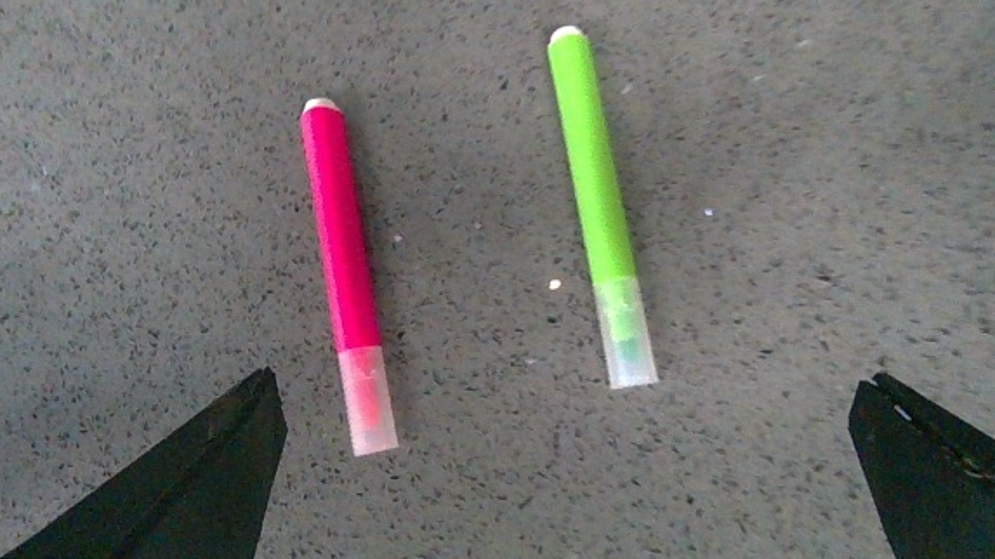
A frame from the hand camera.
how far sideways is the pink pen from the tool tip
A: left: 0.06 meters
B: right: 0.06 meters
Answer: A
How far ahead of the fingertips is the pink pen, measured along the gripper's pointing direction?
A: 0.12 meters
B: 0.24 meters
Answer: A
